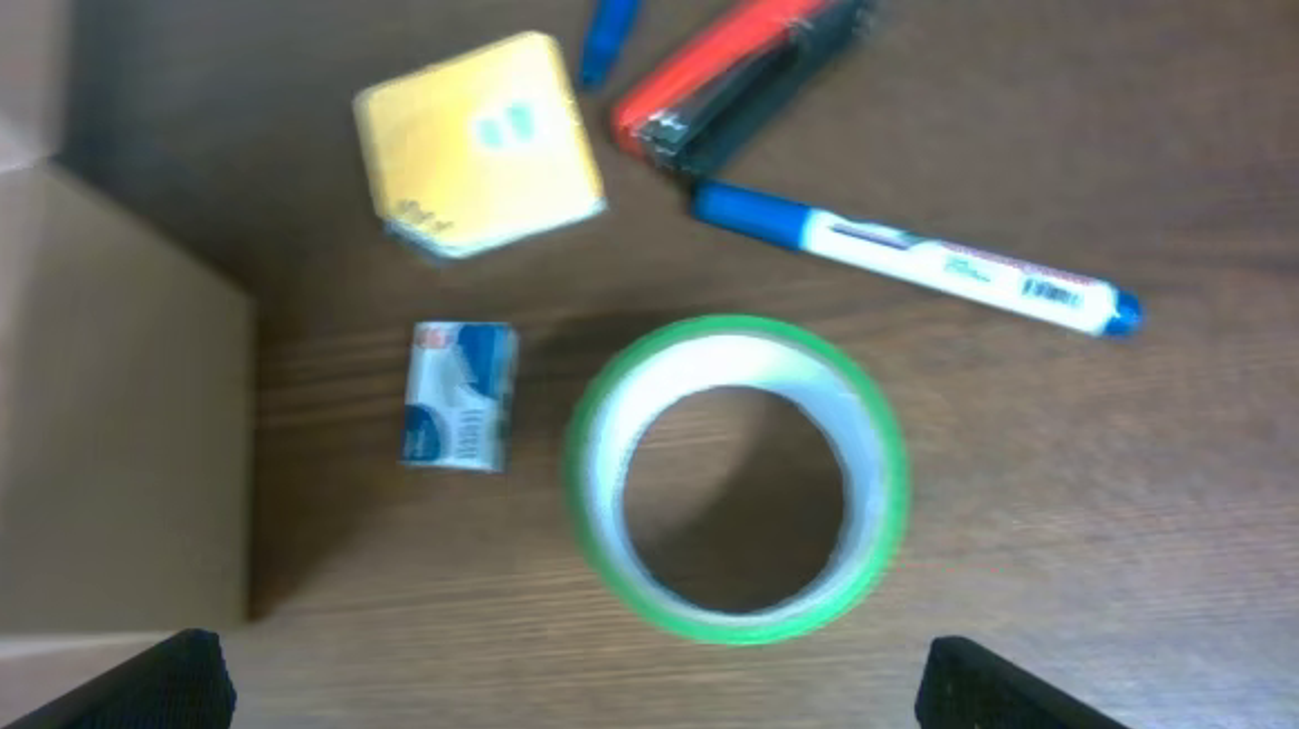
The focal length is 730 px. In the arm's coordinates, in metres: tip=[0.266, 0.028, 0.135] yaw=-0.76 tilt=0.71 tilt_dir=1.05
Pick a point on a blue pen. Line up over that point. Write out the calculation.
Blue pen: pixel (595, 74)
Going straight down, the gripper lands at: (656, 629)
Error right in the image ≈ -0.024 m
Error up in the image ≈ 0.208 m
Image right, in the arm's axes = (cos(yaw), sin(yaw)) = (cos(-0.76), sin(-0.76)) = (0.725, -0.689)
Image up, in the arm's axes = (-sin(yaw), cos(yaw)) = (0.689, 0.725)
Move = error right × image right + error up × image up = -0.024 × (0.725, -0.689) + 0.208 × (0.689, 0.725) = (0.126, 0.167) m
Target = tip + move = (0.266, 0.028) + (0.126, 0.167) = (0.392, 0.195) m
Distance to move = √(0.126² + 0.167²) = 0.209 m
Lined up already (within 0.02 m)? 0.209 ≥ 0.02, so no
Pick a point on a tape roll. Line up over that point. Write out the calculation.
Tape roll: pixel (714, 349)
Going straight down, the gripper lands at: (656, 629)
Error right in the image ≈ 0.018 m
Error up in the image ≈ 0.079 m
Image right, in the arm's axes = (cos(yaw), sin(yaw)) = (cos(-0.76), sin(-0.76)) = (0.725, -0.689)
Image up, in the arm's axes = (-sin(yaw), cos(yaw)) = (0.689, 0.725)
Move = error right × image right + error up × image up = 0.018 × (0.725, -0.689) + 0.079 × (0.689, 0.725) = (0.067, 0.045) m
Target = tip + move = (0.266, 0.028) + (0.067, 0.045) = (0.333, 0.073) m
Distance to move = √(0.067² + 0.045²) = 0.081 m
Lined up already (within 0.02 m)? 0.081 ≥ 0.02, so no
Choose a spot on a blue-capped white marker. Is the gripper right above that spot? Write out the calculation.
Blue-capped white marker: pixel (1018, 287)
Going straight down, the gripper lands at: (656, 629)
Error right in the image ≈ 0.112 m
Error up in the image ≈ 0.102 m
Image right, in the arm's axes = (cos(yaw), sin(yaw)) = (cos(-0.76), sin(-0.76)) = (0.725, -0.689)
Image up, in the arm's axes = (-sin(yaw), cos(yaw)) = (0.689, 0.725)
Move = error right × image right + error up × image up = 0.112 × (0.725, -0.689) + 0.102 × (0.689, 0.725) = (0.151, -0.003) m
Target = tip + move = (0.266, 0.028) + (0.151, -0.003) = (0.417, 0.025) m
Distance to move = √(0.151² + (-0.003)²) = 0.151 m
Lined up (within 0.02 m)? 0.151 ≥ 0.02, so no
